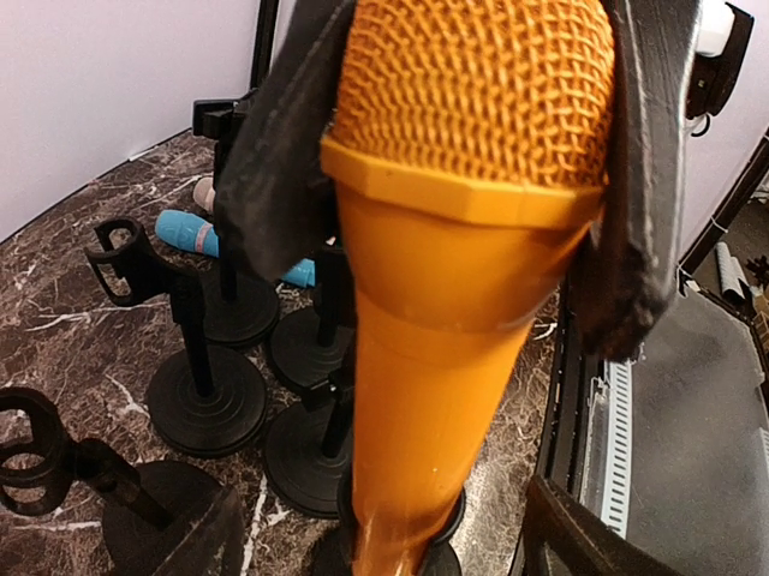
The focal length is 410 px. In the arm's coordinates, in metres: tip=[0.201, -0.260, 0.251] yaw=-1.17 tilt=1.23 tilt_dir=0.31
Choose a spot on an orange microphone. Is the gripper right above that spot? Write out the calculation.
Orange microphone: pixel (463, 153)
Where the gripper would land: (372, 520)
Error right in the picture ~ -0.009 m (measured parallel to the ground, though from here the point appears right of the landing spot)
Error up in the picture ~ 0.017 m
Picture right, in the arm's axes = (cos(yaw), sin(yaw)) = (cos(-1.17), sin(-1.17)) = (0.390, -0.921)
Picture up, in the arm's axes = (-sin(yaw), cos(yaw)) = (0.921, 0.390)
Move = error right * picture right + error up * picture up = -0.009 * (0.390, -0.921) + 0.017 * (0.921, 0.390) = (0.012, 0.015) m
Target = tip + move = (0.201, -0.260) + (0.012, 0.015) = (0.213, -0.245) m
Distance to move = sqrt(0.012**2 + 0.015**2) = 0.019 m
Lined up (within 0.02 m)? 0.019 < 0.02, so yes
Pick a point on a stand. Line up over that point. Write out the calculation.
Stand: pixel (207, 395)
Where the gripper would land: (372, 520)
Error right in the picture ~ -0.100 m
Error up in the picture ~ 0.143 m
Picture right, in the arm's axes = (cos(yaw), sin(yaw)) = (cos(-1.17), sin(-1.17)) = (0.390, -0.921)
Picture up, in the arm's axes = (-sin(yaw), cos(yaw)) = (0.921, 0.390)
Move = error right * picture right + error up * picture up = -0.100 * (0.390, -0.921) + 0.143 * (0.921, 0.390) = (0.093, 0.148) m
Target = tip + move = (0.201, -0.260) + (0.093, 0.148) = (0.294, -0.112) m
Distance to move = sqrt(0.093**2 + 0.148**2) = 0.175 m
Lined up already (within 0.02 m)? 0.175 >= 0.02, so no
